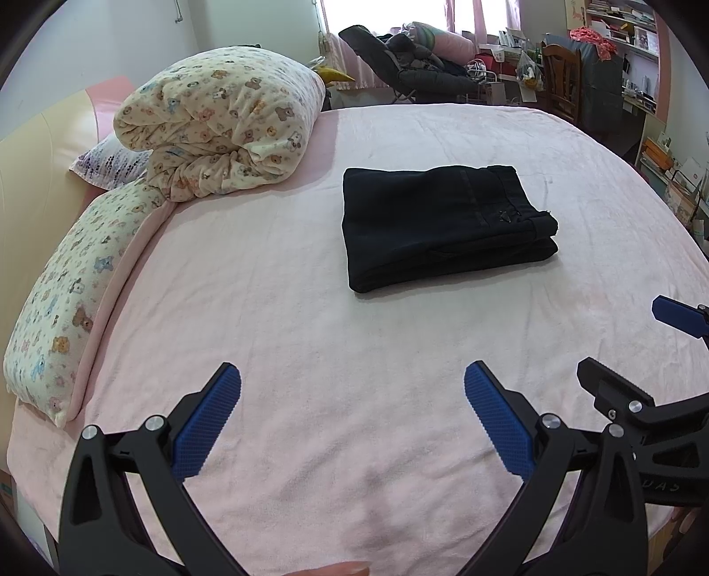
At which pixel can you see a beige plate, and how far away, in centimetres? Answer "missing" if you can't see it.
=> missing
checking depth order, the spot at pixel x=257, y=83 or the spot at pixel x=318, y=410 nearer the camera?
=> The spot at pixel x=318, y=410.
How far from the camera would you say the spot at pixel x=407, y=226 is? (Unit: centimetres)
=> ~36.5 cm.
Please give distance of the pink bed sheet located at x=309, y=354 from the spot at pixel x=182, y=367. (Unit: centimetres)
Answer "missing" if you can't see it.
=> ~17.6 cm.
